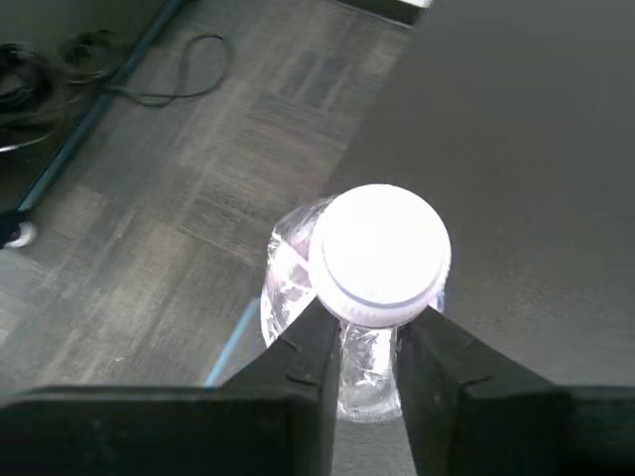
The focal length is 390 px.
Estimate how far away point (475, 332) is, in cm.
25.3
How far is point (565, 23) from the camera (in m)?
0.33
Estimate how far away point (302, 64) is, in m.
1.41
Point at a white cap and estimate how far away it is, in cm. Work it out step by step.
Position in the image: (380, 252)
Edge pixels: (358, 325), (400, 188)
Size in pixels = sqrt((400 - 358)**2 + (325 - 188)**2) = 143 px
Actual size ~ 3.0 cm
Depth = focal length * actual size / size in pixels = 390 * 3.0 / 143 = 8.2 cm
